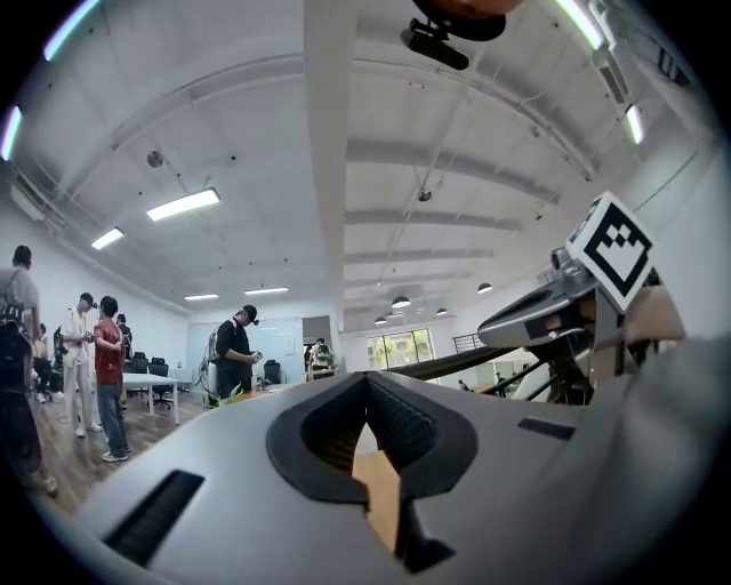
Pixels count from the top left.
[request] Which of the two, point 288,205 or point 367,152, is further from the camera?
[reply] point 288,205
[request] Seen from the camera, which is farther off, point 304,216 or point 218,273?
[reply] point 218,273
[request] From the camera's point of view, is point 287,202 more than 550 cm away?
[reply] no
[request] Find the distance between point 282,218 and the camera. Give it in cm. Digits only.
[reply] 334
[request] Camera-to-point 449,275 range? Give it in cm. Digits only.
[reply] 667
